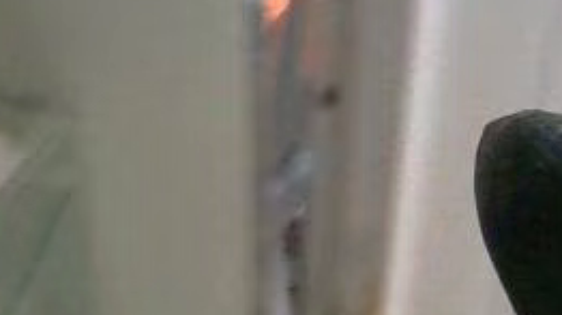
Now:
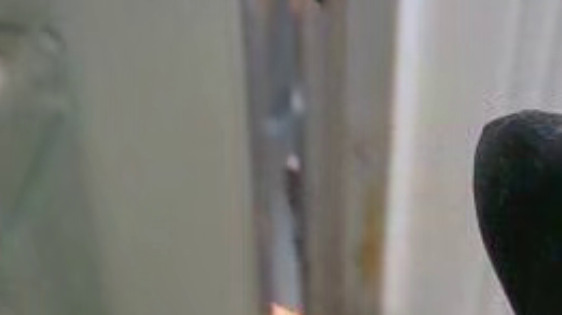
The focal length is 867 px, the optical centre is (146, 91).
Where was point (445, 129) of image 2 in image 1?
[445, 234]
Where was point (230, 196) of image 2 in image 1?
[231, 275]
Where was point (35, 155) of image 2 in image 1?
[42, 228]
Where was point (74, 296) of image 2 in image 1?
out of view
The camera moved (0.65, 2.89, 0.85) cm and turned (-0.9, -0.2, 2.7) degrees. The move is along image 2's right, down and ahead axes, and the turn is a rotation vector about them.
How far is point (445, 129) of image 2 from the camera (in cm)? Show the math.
In image 1: (445, 234)
Lens distortion: small
Without the rotation = (445, 234) rotated by (0.9, 0.2, -2.7) degrees = (454, 206)
Disparity in y = 206 - 129 = 77 px
Pixels from centre = 206 - 91 = 115 px
Depth = (focal length × move down - pixels from centre × move ahead) / disparity = (867 × 2.89 - 115 × 0.85) / 77 = (2505.63 - 97.75) / 77 = 2407.88 / 77 = 31.3 cm
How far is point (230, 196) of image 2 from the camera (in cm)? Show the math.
In image 1: (231, 275)
Lens distortion: small
Without the rotation = (231, 275) rotated by (0.9, 0.2, -2.7) degrees = (242, 257)
Disparity in y = 257 - 196 = 61 px
Pixels from centre = 257 - 91 = 166 px
Depth = (focal length × move down - pixels from centre × move ahead) / disparity = (867 × 2.89 - 166 × 0.85) / 61 = (2505.63 - 141.1) / 61 = 2364.53 / 61 = 38.8 cm
